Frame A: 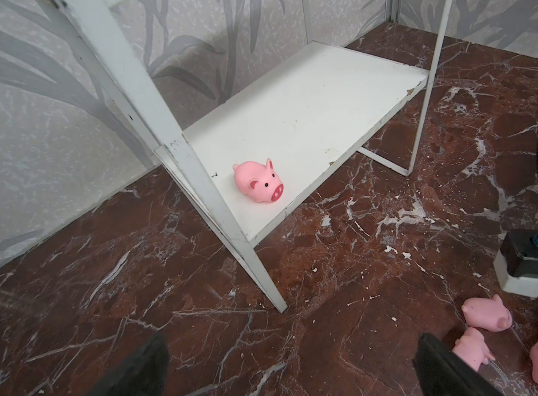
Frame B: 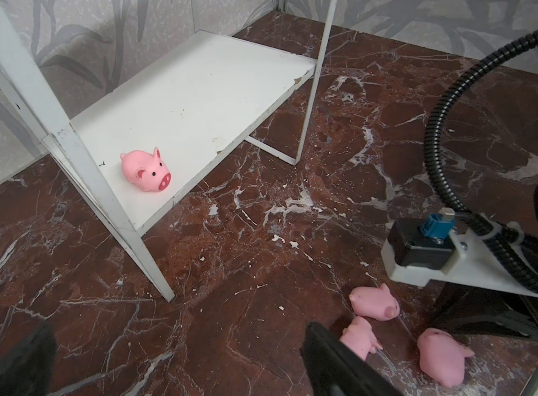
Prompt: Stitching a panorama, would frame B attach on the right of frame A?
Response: Yes

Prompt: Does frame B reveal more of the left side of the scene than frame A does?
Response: No

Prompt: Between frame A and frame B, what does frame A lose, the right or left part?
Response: Right

